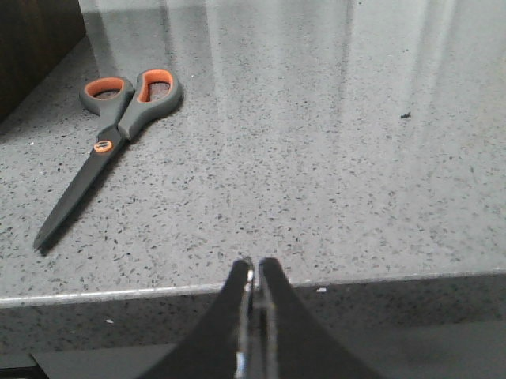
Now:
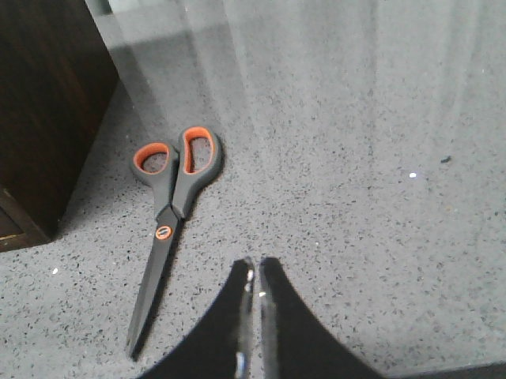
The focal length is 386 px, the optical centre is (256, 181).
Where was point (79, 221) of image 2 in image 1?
[11, 137]
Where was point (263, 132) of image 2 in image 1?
[227, 84]
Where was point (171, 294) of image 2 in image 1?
[100, 201]
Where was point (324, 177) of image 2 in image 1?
[284, 120]
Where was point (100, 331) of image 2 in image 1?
[9, 228]
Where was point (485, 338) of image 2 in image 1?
[434, 253]
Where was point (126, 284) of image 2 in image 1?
[50, 190]
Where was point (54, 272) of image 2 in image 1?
out of view
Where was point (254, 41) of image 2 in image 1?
[231, 20]
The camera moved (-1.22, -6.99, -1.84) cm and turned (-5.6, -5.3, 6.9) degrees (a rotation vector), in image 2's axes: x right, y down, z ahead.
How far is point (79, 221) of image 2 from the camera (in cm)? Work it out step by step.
Same point in image 1: (11, 137)
Lens distortion: small
With the camera's turn undone = (11, 137) rotated by (5.6, 5.3, -6.9) degrees = (50, 128)
Shift in y = 128 - 221 = -93 px
Pixels from centre = 128 - 181 = -53 px
Depth = (focal length * move down - pixels from centre * move ahead) / shift = (386 * (-6.99) - (-53) * (-1.84)) / (-93) = (-2698.14 - 97.52) / (-93) = -2795.66 / (-93) = 30.1 cm
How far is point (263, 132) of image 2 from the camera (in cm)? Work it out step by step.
Same point in image 1: (227, 84)
Lens distortion: small
With the camera's turn undone = (227, 84) rotated by (5.6, 5.3, -6.9) degrees = (248, 45)
Shift in y = 45 - 132 = -87 px
Pixels from centre = 45 - 181 = -136 px
Depth = (focal length * move down - pixels from centre * move ahead) / shift = (386 * (-6.99) - (-136) * (-1.84)) / (-87) = (-2698.14 - 250.24) / (-87) = -2948.38 / (-87) = 33.9 cm
